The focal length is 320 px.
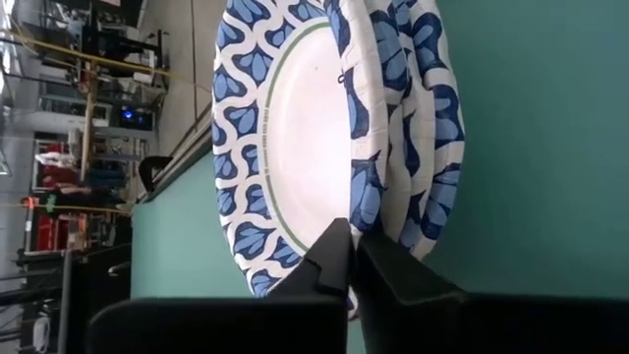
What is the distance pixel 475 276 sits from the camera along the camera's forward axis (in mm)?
153

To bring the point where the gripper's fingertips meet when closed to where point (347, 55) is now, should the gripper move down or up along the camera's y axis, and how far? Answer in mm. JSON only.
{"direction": "up", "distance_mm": 57}

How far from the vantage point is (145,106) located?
11.526ft

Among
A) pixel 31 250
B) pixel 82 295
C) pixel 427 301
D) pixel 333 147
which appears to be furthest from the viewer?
pixel 31 250

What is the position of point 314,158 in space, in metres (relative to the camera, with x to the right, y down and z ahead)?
(-0.002, -0.013, 0.199)

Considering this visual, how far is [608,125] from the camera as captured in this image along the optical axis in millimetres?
121

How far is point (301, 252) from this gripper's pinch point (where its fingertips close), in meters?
0.088

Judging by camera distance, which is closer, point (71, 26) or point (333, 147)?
point (333, 147)

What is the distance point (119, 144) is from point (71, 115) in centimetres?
53.3

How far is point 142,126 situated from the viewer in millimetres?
3495

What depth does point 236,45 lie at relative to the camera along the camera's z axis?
230 mm

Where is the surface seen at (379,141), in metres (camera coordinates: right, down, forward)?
(0.018, -0.011, 0.090)

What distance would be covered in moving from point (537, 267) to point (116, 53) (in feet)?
12.890

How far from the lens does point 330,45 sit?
18.4cm

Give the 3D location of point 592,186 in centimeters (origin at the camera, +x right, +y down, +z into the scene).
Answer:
(10.7, 0.3, 12.2)

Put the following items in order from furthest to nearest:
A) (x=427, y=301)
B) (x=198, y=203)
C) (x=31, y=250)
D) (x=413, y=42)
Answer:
1. (x=31, y=250)
2. (x=198, y=203)
3. (x=413, y=42)
4. (x=427, y=301)

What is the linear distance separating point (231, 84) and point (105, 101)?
3.861 m

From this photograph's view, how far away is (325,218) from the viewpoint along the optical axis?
0.183 m

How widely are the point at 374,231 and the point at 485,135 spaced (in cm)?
9.9

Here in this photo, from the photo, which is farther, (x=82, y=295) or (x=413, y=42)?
(x=82, y=295)

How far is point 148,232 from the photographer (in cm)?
63.6

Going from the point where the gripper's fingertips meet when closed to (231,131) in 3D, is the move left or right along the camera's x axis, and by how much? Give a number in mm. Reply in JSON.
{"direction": "left", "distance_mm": 77}

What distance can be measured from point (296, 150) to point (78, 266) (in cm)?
156.2

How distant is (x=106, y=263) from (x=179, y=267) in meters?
1.240

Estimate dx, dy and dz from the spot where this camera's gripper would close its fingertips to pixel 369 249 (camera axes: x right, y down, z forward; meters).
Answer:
(0.002, -0.001, -0.030)

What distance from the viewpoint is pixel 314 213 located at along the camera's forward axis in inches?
7.57

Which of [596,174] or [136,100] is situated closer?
[596,174]
